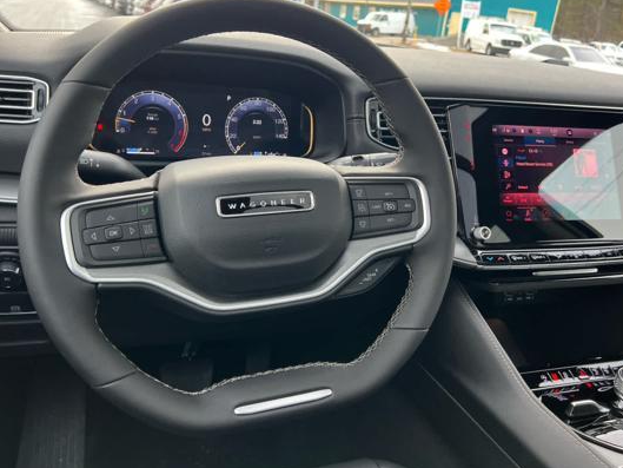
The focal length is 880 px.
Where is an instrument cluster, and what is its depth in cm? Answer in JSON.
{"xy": [200, 122], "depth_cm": 106.5}
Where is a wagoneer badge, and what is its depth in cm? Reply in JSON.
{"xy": [265, 203], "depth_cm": 79.3}
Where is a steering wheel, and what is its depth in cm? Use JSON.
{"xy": [233, 224], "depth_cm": 77.6}
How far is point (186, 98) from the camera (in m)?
1.054
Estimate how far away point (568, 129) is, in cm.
107.2
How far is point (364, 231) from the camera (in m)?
0.825
